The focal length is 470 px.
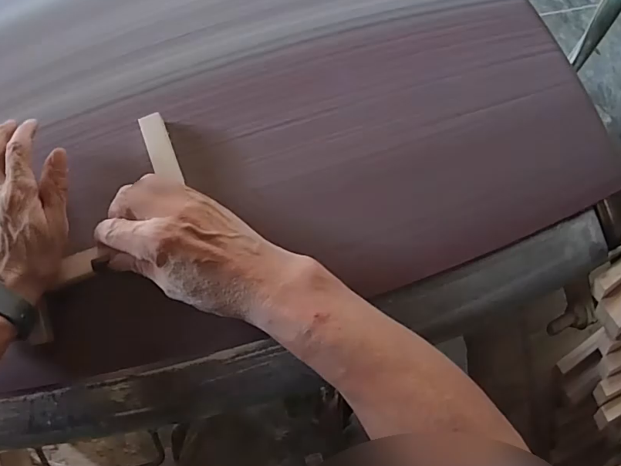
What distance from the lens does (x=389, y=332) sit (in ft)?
0.927

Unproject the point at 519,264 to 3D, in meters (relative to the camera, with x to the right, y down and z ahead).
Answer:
(0.185, 0.027, 0.382)

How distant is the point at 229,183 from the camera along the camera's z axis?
37.9 cm

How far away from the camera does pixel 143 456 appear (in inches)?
39.54

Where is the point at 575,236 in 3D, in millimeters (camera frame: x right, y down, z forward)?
(252, 5, 391)

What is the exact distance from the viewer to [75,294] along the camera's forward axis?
0.330m

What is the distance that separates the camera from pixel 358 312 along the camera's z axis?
29.3cm

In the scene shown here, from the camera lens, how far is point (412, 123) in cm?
40.2

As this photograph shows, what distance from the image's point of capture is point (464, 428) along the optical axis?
0.821 ft

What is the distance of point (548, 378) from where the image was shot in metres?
0.499

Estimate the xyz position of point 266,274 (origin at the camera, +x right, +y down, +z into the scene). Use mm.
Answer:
(-27, 25, 291)

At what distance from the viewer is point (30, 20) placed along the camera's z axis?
39.6 cm
